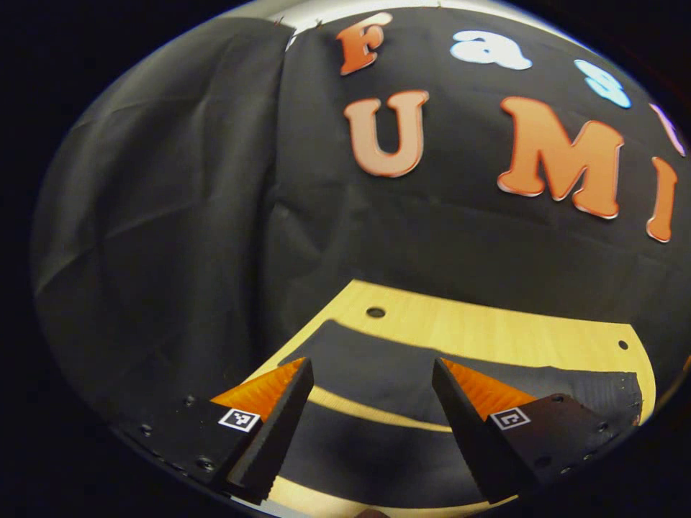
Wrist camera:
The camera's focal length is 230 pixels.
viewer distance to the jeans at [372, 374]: 38 cm
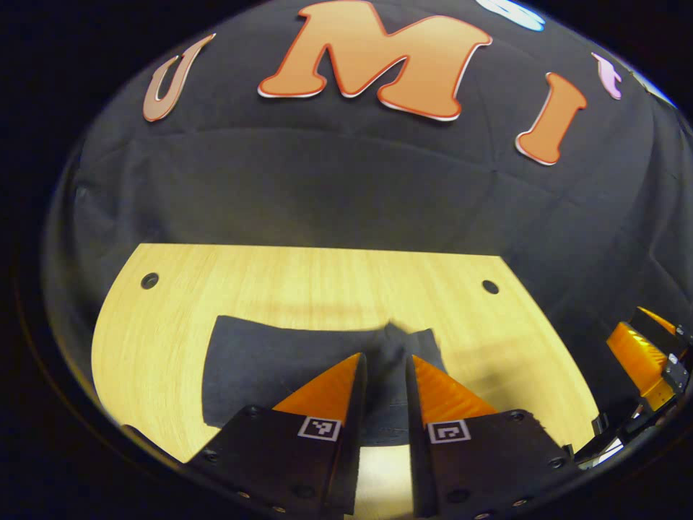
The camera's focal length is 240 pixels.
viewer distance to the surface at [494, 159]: 37 cm
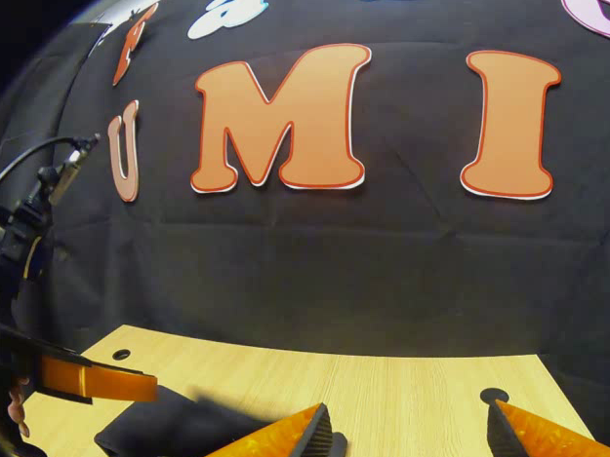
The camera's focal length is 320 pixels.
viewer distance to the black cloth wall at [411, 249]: 50 cm
